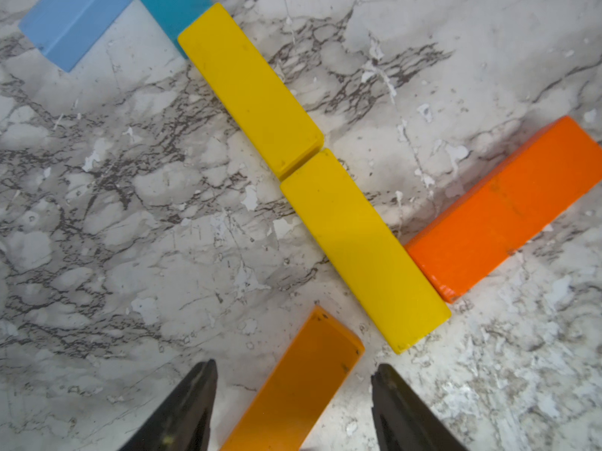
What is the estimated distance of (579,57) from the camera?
135 mm

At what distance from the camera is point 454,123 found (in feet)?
0.45

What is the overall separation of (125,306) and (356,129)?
159 mm

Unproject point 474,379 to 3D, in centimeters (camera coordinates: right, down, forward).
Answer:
(8.3, 6.9, 12.4)

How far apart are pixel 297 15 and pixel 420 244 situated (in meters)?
0.14

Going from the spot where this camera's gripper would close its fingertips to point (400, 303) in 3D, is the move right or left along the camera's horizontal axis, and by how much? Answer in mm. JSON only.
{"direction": "right", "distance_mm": 48}

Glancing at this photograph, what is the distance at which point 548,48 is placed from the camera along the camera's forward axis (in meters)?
0.14

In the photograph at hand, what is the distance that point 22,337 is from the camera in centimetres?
14.1

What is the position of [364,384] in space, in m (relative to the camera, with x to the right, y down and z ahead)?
(0.032, 0.074, 0.127)

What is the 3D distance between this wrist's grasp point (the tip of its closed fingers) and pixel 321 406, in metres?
0.03

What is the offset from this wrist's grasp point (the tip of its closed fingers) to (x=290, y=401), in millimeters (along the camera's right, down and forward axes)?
(-1, 23, 19)

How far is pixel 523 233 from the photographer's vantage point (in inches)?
4.50

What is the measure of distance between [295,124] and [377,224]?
5.9cm

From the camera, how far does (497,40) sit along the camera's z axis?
13.8cm

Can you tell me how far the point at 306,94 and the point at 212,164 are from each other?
64 mm

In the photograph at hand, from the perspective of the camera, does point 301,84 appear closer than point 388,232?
No

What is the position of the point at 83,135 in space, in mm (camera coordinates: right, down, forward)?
(-133, -52, 150)

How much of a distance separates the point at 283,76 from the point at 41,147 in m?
0.16

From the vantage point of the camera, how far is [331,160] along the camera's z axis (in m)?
0.12

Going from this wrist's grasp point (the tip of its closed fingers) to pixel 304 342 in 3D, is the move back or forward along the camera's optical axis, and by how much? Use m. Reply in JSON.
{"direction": "forward", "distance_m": 0.020}

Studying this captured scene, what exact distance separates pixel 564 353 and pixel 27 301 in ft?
0.94

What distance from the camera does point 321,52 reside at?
14.4cm

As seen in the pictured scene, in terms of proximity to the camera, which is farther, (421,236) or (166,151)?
(166,151)

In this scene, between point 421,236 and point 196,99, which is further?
point 196,99

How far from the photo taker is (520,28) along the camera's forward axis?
13.8 centimetres
